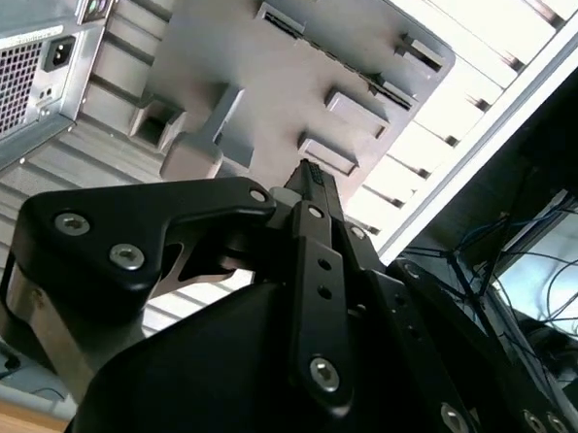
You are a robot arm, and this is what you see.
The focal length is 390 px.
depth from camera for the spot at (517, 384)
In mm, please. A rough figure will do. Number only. 89
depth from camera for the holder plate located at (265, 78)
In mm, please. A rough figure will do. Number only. 323
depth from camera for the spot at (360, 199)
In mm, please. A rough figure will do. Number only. 393
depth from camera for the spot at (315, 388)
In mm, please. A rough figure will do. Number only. 63
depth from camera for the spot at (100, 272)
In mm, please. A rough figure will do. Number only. 69
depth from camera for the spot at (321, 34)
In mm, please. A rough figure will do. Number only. 304
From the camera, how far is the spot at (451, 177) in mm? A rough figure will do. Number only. 378
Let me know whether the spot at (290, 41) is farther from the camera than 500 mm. no
